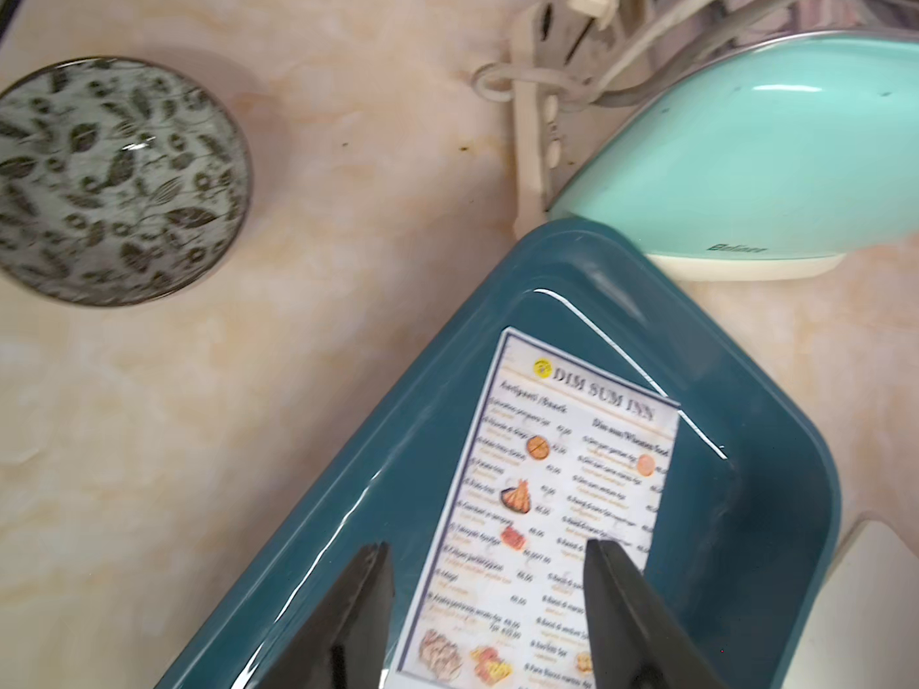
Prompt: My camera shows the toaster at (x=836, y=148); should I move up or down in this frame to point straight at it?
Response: up

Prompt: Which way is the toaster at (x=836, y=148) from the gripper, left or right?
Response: right

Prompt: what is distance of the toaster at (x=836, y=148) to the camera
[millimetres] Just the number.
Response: 191

